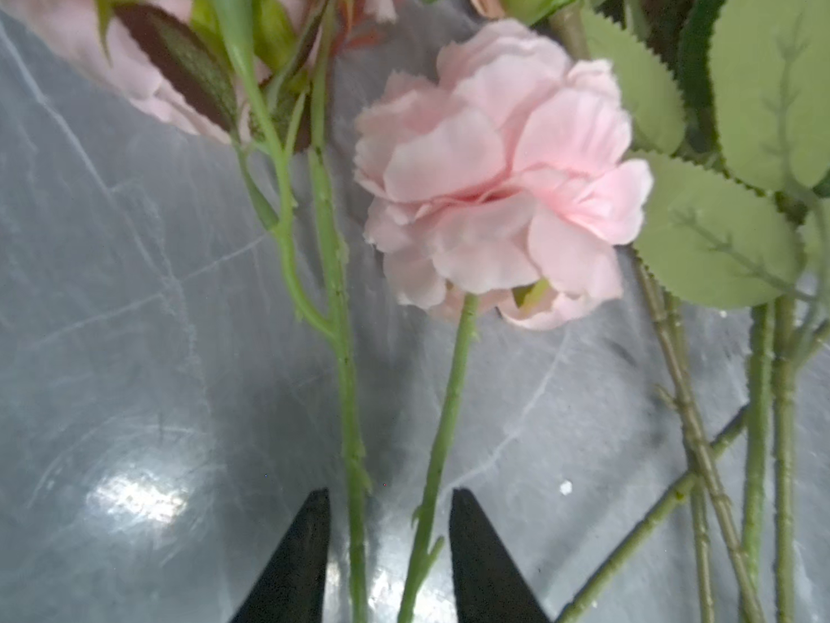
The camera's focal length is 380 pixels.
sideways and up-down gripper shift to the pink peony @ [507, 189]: Right 2.4 cm, up 7.1 cm.
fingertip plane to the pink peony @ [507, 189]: 1.6 cm.
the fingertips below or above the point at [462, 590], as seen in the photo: Above.
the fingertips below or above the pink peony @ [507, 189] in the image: Below.
